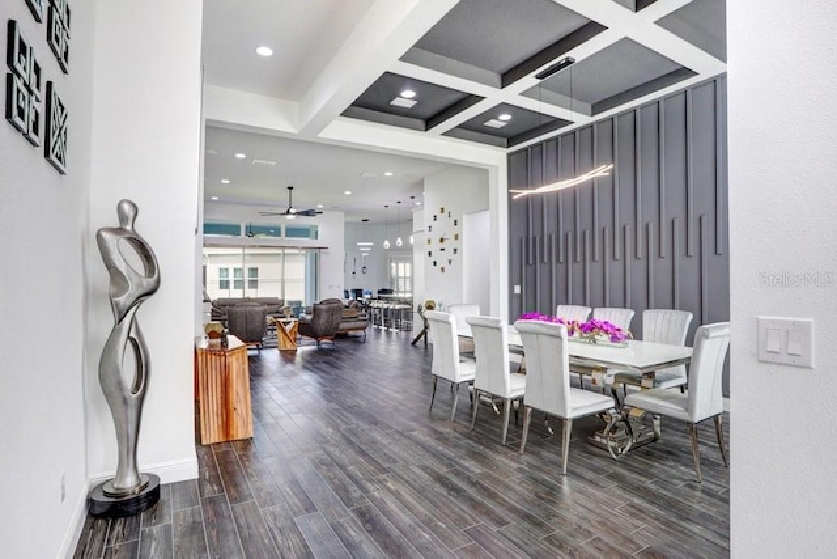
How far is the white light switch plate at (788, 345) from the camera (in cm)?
102.5
